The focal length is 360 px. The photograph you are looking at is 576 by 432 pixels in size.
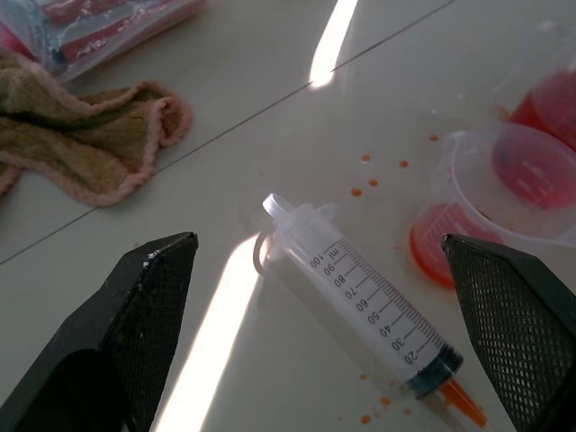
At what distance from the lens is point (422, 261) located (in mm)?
252

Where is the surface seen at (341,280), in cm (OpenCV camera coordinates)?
(3.3, 3.7, 22.3)

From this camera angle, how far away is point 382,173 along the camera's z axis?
301mm

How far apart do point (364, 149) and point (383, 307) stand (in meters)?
0.15

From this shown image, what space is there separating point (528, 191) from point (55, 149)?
0.38 m

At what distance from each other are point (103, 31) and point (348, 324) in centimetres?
33.6

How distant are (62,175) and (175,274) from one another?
27.1 cm

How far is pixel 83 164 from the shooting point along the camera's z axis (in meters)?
0.29

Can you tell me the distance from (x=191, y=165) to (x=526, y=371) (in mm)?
282

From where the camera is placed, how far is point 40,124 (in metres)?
0.30

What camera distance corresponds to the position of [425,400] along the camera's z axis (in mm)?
214

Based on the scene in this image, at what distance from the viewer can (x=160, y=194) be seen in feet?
0.95

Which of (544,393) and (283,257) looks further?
(283,257)

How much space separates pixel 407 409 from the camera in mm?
212

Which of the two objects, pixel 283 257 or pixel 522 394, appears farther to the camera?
pixel 283 257

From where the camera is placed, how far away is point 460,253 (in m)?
0.10

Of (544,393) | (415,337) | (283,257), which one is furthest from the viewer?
(283,257)

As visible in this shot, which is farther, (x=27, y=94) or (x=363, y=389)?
(x=27, y=94)

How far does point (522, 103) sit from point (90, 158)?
350mm

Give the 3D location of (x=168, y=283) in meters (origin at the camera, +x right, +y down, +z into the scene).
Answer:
(-0.026, 0.014, 0.078)

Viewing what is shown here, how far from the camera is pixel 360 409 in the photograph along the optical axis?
21.2 cm

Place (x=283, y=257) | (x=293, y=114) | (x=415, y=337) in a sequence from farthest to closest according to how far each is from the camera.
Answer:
(x=293, y=114), (x=283, y=257), (x=415, y=337)

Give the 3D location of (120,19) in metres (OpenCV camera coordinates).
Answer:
(-0.159, -0.191, 0.332)
